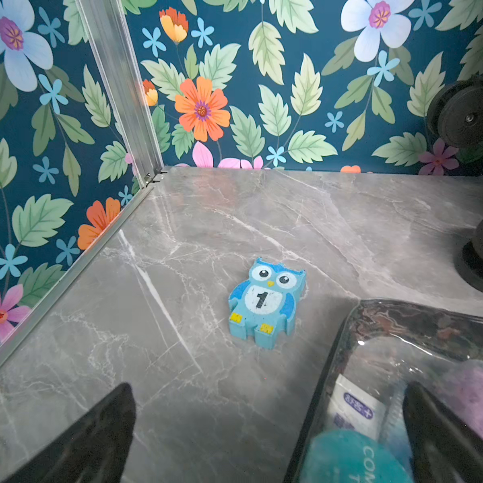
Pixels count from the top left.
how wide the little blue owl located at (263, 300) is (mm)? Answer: 57 mm
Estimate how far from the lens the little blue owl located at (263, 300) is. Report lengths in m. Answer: 0.23 m
